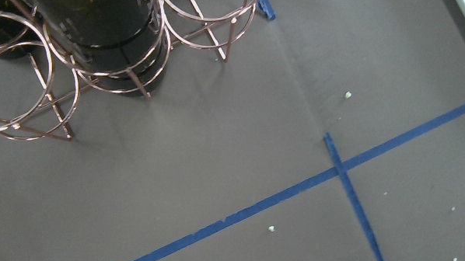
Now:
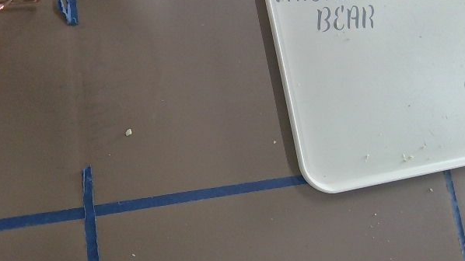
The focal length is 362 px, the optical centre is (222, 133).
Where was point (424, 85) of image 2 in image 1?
out of view
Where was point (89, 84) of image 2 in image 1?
[302, 65]
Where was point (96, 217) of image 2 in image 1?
[347, 171]
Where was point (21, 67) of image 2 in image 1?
[248, 68]
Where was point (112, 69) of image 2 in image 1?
[316, 46]
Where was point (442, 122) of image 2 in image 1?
out of view
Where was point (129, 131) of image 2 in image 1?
[348, 94]
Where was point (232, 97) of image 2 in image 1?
[420, 38]
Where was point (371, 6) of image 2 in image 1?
out of view
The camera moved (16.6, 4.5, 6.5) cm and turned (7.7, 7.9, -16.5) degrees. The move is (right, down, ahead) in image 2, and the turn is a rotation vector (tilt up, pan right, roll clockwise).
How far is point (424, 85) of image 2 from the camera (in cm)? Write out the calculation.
In image 1: out of view, so can't triangulate
Estimated depth ≈ 43.9 cm
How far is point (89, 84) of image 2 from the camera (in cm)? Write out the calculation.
In image 1: (302, 65)
Lens distortion: small
With the camera's turn undone = (302, 65) rotated by (-7.7, -7.9, 16.5) degrees = (259, 132)
Disparity in x = 259 - 89 = 170 px
Pixels from centre = 259 - 222 = 37 px
Depth = (focal length * move right - pixels from centre * move ahead) / disparity = (362 * 16.6 - 37 * 6.5) / 170 = (6009.2 - 240.5) / 170 = 5768.7 / 170 = 33.9 cm
